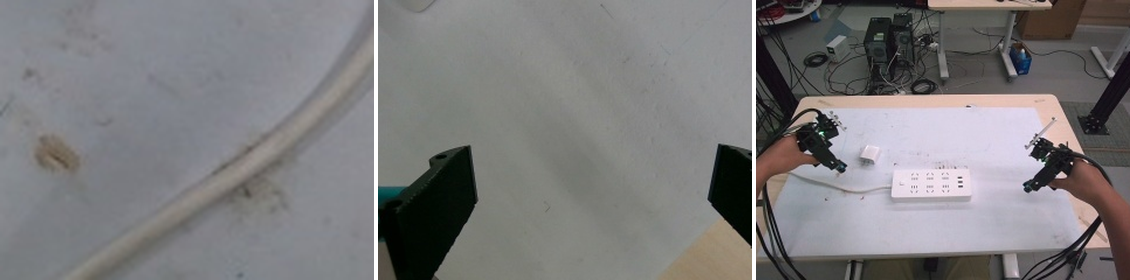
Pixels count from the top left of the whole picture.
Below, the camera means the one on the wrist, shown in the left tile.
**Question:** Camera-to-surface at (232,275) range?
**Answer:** Estimated at 21.2 cm.

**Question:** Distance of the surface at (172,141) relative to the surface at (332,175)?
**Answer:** Roughly 5.4 cm in a straight line.

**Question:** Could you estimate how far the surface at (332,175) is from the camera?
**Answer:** Approximately 21.0 cm.

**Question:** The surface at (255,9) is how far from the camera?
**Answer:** The surface at (255,9) sits about 20.3 cm away.

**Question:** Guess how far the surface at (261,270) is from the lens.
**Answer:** Maybe 21.2 cm.

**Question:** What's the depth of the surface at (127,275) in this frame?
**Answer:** It's roughly 21.0 cm from the lens.

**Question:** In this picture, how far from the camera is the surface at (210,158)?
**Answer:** 20.8 cm or so.

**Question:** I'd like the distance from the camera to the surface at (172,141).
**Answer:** Around 20.6 cm.

